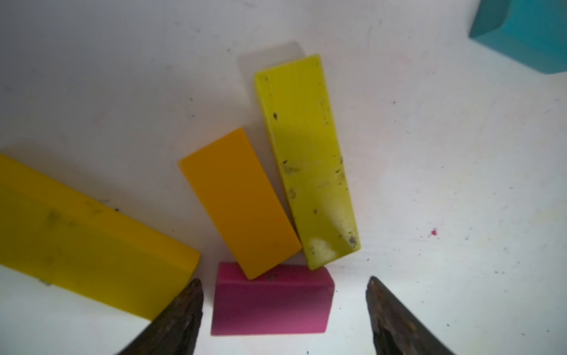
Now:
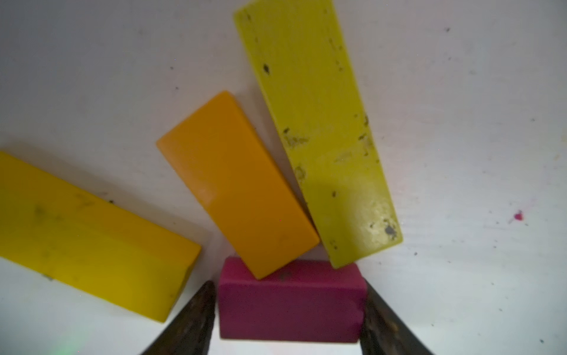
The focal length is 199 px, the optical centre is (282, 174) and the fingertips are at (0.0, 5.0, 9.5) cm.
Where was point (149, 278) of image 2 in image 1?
[155, 280]
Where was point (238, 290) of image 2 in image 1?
[232, 289]
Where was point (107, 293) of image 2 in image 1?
[108, 296]
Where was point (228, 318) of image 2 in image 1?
[220, 315]
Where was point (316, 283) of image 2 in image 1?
[297, 281]
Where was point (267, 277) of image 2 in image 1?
[258, 277]
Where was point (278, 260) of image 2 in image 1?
[268, 263]
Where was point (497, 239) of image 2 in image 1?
[421, 248]
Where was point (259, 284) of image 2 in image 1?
[251, 284]
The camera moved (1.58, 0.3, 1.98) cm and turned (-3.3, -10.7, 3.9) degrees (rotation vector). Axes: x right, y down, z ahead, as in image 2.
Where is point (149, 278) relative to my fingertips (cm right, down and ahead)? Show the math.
Match in image 1: (155, 280)
Lens distortion: small
With the camera's turn undone = (155, 280) rotated by (3.3, 10.7, -3.9) degrees = (211, 263)
Parallax in x = 211 - 149 = 62 px
Pixels from centre = 211 - 282 = -71 px
Depth = (focal length · move right - pixels from centre · move ahead) / parallax = (199 · 1.58 - (-71) · 1.98) / 62 = (314.42 - (-140.58)) / 62 = 455 / 62 = 7.3 cm
Right of the camera ≈ -4.9 cm
Down from the camera ≈ 3.6 cm
From the fingertips = (right, down, depth) - fingertips = (-4.9, 3.6, 7.3) - (0.0, 5.0, 9.5) = (-4.9, -1.4, -2.2) cm
Between the fingers? no
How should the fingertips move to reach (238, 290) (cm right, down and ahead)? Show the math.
Match in image 1: (232, 289)
Lens distortion: small
With the camera's turn undone = (232, 289) rotated by (3.3, 10.7, -3.9) degrees = (278, 273)
Parallax in x = 278 - 238 = 40 px
Pixels from centre = 278 - 282 = -4 px
Depth = (focal length · move right - pixels from centre · move ahead) / parallax = (199 · 1.58 - (-4) · 1.98) / 40 = (314.42 - (-7.92)) / 40 = 322.34 / 40 = 8.1 cm
Right of the camera ≈ -1.8 cm
Down from the camera ≈ 4.4 cm
From the fingertips = (right, down, depth) - fingertips = (-1.8, 4.4, 8.1) - (0.0, 5.0, 9.5) = (-1.8, -0.6, -1.4) cm
Between the fingers? maybe
